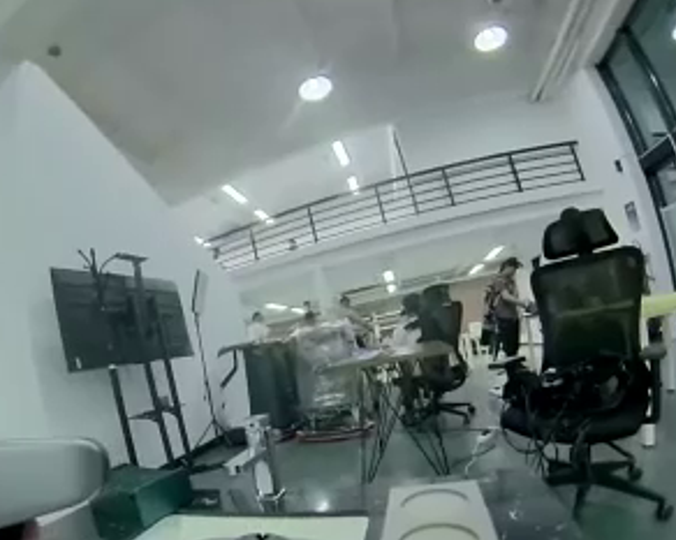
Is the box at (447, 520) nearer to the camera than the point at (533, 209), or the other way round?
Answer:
box at (447, 520)
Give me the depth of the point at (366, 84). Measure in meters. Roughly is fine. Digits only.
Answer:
6.1
